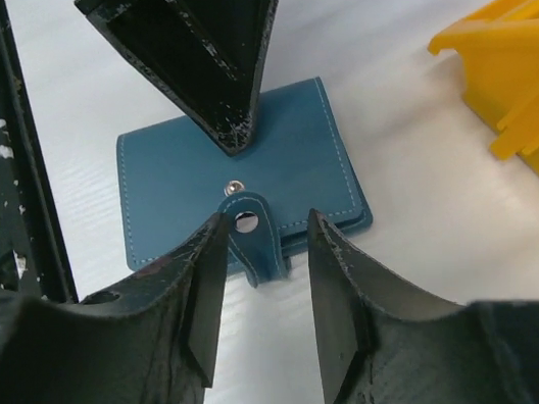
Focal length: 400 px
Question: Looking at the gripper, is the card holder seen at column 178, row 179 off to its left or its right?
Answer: Pretty sure it's left.

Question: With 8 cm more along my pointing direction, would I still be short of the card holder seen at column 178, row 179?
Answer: no

